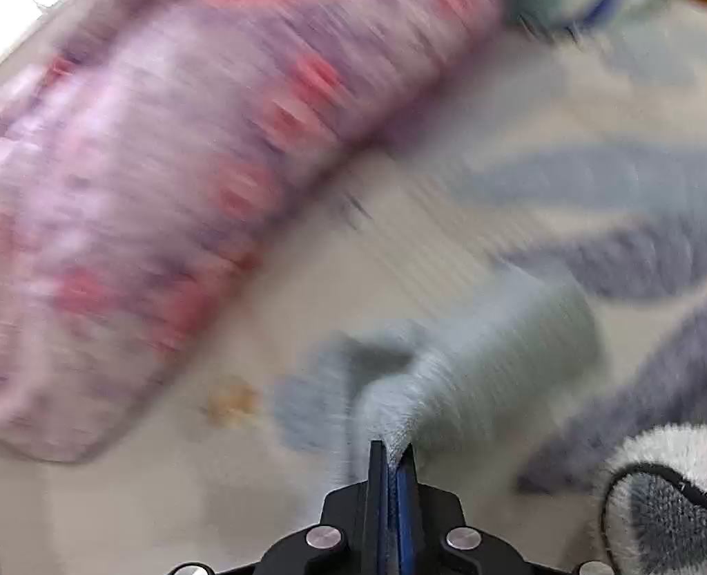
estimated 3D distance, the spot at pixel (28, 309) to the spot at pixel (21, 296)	1.5 cm
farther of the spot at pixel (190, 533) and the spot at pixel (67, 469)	The spot at pixel (67, 469)
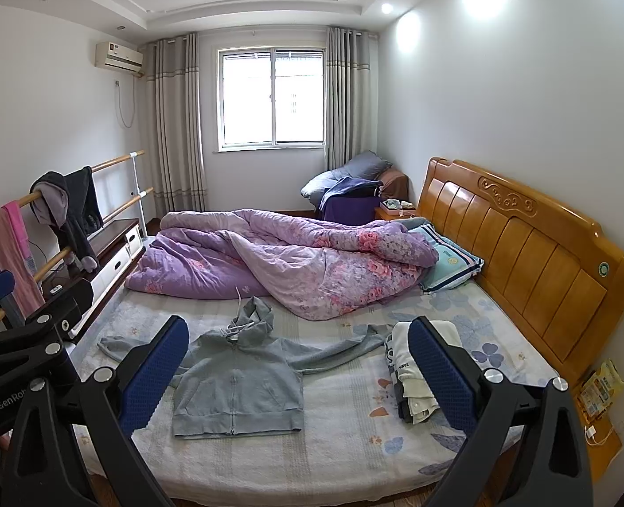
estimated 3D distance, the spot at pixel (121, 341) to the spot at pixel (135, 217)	226.7 cm
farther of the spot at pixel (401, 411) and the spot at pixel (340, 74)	The spot at pixel (340, 74)
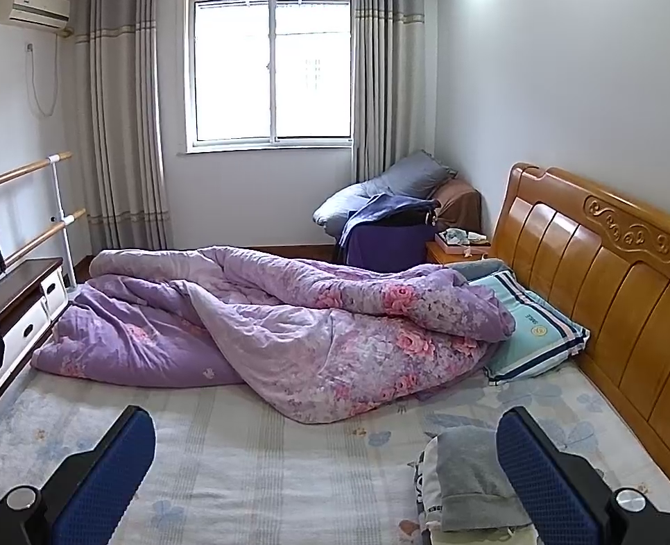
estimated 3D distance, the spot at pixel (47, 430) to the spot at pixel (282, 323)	81.3 cm
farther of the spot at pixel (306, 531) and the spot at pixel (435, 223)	The spot at pixel (435, 223)
